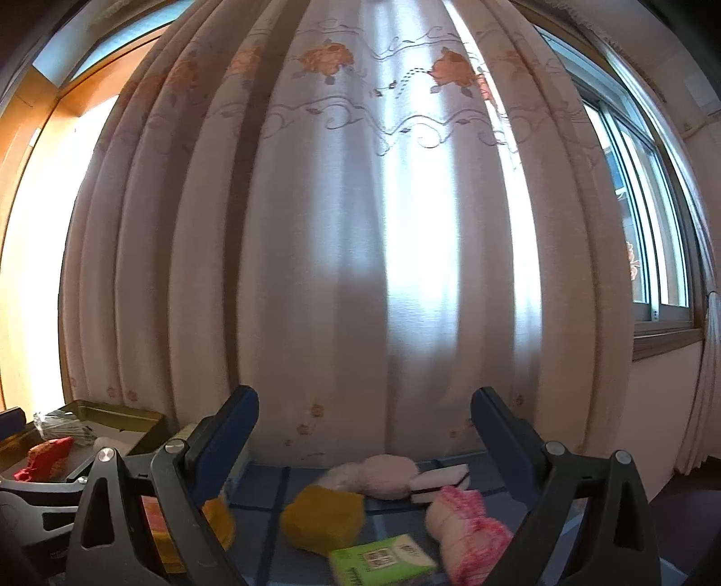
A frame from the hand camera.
Input: How long would a straight line from the pleated floral curtain seen at (361, 226) to point (205, 151) be (inches)? No need to be exact. Answer in JSON.
Output: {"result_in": 10}
Input: How much distance separates the camera from the pink puff seen at (383, 476) (inches)? No need to be exact. Answer in JSON.
Output: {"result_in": 10}
Input: how far away is the pink puff seen at (383, 476) from the blue checked tablecloth seen at (266, 492)
(Unit: inches) No need to be exact. Answer in JSON.
Output: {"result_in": 5}
Input: Range to point (142, 377) (inches)? No need to be exact. Answer in JSON.
Output: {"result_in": 12}
Input: Along the viewing direction, how far away is the blue checked tablecloth seen at (266, 492) (inches)? No need to be exact. Answer in JSON.
Output: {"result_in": 10}
Input: Would the pleated floral curtain seen at (361, 226) be farther from the viewpoint than the yellow sponge seen at (322, 519)? Answer in JSON.
Output: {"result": true}
Input: depth from camera for point (229, 252)
(Unit: inches) No need to be exact. Answer in JSON.
Output: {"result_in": 13}
